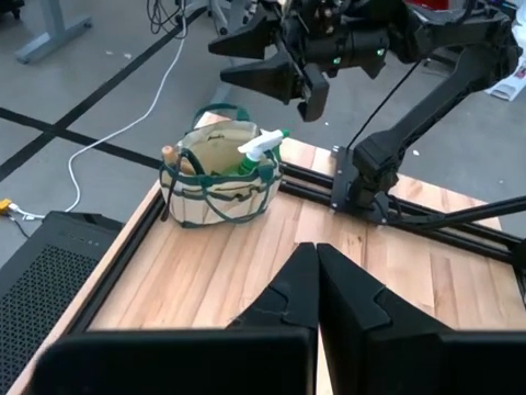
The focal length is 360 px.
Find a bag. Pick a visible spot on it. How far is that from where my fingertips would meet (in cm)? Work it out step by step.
Where the fingertips would meet: pixel (317, 262), depth ≈ 11.0 cm
Bag: pixel (212, 196), depth ≈ 56.4 cm
Forward = object depth − fingertip depth = 56.4 − 11.0 = 45.4 cm
Right of the fingertips ≈ -12.5 cm
Down from the fingertips ≈ -2.5 cm
Distance = √(forward² + right² + down²) = √(45.4² + (-12.5)² + (-2.5)²) = 47.2 cm
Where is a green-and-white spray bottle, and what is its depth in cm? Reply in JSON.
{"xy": [265, 143], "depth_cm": 59.2}
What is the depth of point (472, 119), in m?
3.098
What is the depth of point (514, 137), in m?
3.036
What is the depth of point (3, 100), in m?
1.933
